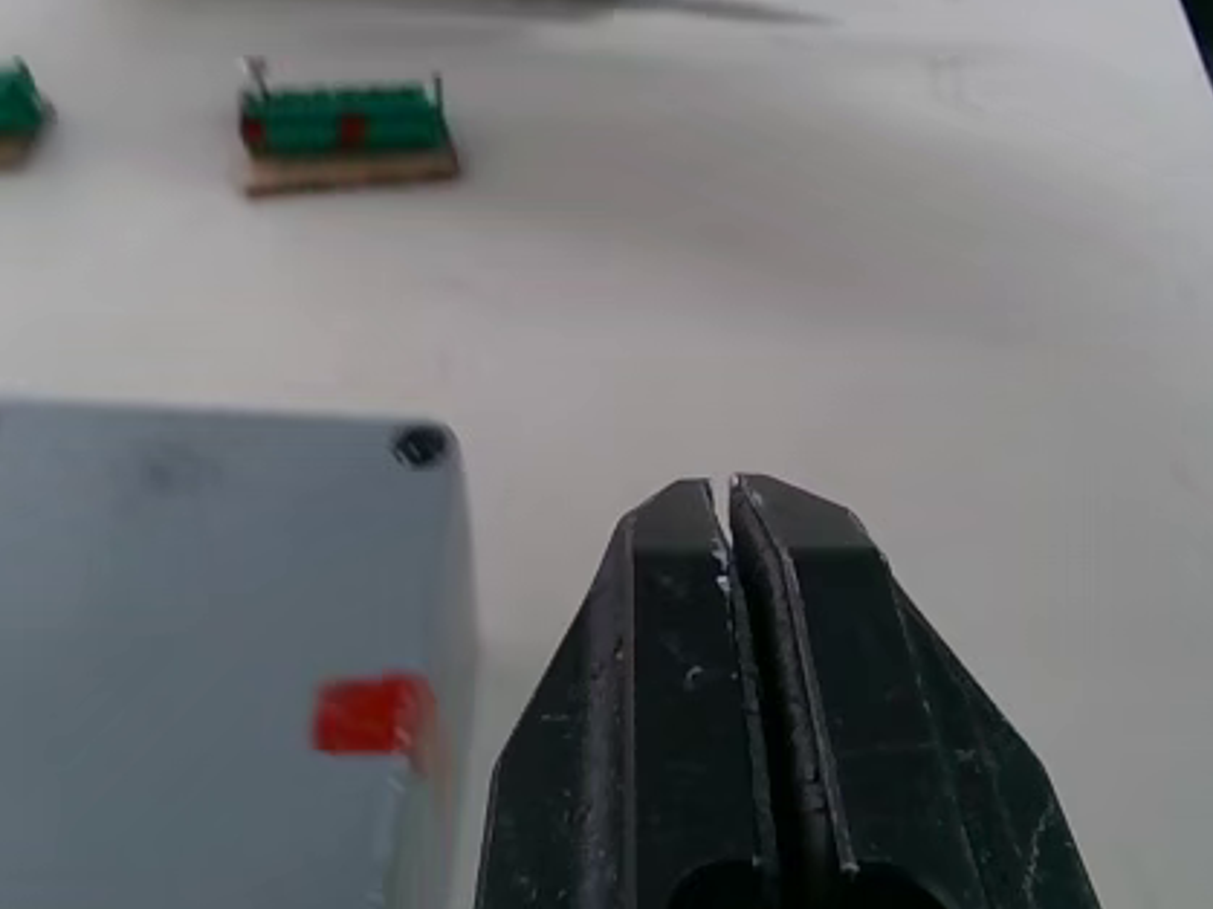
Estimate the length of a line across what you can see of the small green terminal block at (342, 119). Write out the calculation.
Real size ≈ 4.7 cm
Endpoints: (243, 128), (444, 110)
Apparent size = √((444 - 243)² + (128 - 110)²) = 202 px
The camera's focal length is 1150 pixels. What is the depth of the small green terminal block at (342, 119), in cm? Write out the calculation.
Depth = focal length × real size / apparent size = 1150 × 4.7 / 202 = 26.8 cm
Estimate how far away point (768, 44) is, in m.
0.320
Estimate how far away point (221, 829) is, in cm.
11.7
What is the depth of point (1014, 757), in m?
0.065
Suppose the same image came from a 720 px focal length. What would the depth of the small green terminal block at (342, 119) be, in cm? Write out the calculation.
Depth = focal length × real size / apparent size = 720 × 4.7 / 202 = 16.8 cm
